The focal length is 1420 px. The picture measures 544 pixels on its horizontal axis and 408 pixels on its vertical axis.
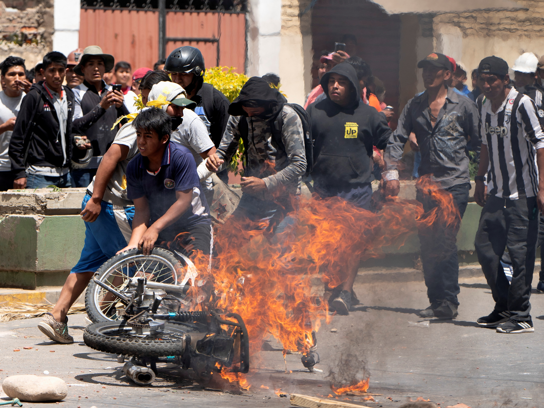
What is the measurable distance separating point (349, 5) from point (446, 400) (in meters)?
12.2

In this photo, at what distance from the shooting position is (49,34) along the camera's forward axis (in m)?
23.4

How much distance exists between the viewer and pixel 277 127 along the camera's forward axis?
1127 cm

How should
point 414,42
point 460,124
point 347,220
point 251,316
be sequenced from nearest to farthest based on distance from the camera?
point 251,316 → point 347,220 → point 460,124 → point 414,42

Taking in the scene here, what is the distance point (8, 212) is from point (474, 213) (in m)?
6.62

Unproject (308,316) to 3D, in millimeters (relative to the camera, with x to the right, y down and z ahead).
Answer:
(236, 726, 9118)

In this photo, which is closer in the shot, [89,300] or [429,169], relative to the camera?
[89,300]

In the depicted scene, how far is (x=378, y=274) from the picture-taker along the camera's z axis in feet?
52.9

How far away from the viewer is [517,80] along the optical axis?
52.4 ft

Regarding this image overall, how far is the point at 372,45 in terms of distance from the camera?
1633 cm

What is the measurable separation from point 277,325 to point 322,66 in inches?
297

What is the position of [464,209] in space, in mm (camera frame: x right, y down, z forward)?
(1898, 57, 13928)

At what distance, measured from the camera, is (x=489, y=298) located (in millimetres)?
15586

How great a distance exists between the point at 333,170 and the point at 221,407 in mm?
5970

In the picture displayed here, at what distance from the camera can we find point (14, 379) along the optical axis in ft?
24.8

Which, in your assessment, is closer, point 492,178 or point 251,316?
point 251,316

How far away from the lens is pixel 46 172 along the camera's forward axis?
15094 millimetres

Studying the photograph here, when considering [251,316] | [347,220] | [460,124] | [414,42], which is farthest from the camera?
[414,42]

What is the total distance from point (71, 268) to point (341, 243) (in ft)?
11.1

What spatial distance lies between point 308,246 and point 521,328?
119 inches

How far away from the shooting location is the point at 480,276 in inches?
716

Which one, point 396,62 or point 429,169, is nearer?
point 429,169

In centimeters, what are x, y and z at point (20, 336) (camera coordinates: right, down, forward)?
(-200, 106, 1126)
